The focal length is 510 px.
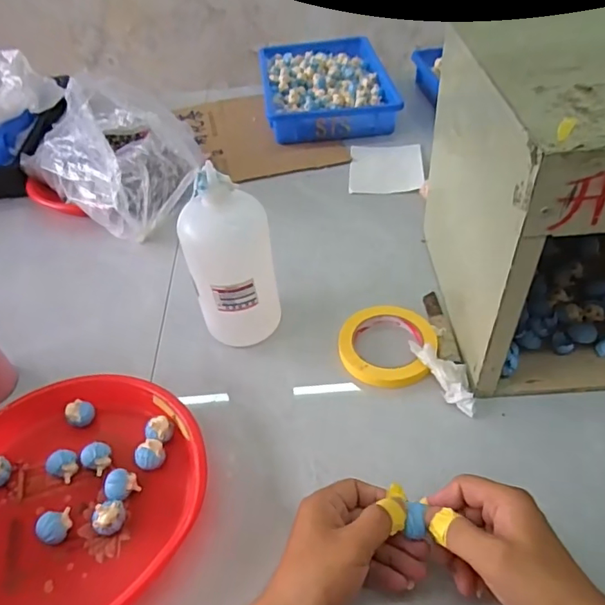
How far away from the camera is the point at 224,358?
596 mm

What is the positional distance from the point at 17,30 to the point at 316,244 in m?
1.83

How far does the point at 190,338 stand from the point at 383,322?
0.23m

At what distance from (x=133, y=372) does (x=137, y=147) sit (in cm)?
38.4

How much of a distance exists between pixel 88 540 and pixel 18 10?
6.761 ft

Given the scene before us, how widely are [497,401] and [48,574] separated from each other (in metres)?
0.44

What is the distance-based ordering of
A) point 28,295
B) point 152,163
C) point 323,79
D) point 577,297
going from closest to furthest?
1. point 577,297
2. point 28,295
3. point 152,163
4. point 323,79

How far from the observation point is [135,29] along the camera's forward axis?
197.5 centimetres

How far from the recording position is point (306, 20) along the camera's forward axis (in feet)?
6.65

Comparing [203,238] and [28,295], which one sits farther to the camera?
[28,295]

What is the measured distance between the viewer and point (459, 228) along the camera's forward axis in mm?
545

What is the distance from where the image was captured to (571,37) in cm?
46.4

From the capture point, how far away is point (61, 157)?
0.78 meters

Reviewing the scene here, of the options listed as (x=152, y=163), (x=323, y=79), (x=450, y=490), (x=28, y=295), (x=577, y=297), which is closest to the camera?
(x=450, y=490)

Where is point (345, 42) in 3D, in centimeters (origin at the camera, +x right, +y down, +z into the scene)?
(9.6, -57.1, 112.6)

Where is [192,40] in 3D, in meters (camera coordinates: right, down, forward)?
(-0.430, -1.019, 1.996)

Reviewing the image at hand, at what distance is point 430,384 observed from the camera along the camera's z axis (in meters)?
0.54

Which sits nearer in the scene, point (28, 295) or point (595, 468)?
point (595, 468)

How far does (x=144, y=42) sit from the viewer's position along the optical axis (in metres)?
2.00

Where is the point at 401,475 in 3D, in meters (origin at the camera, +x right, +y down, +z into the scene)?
(0.093, 0.164, 0.485)

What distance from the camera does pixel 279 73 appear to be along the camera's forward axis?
1.01 meters

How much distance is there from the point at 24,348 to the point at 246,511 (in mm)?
361

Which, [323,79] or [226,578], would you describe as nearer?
[226,578]
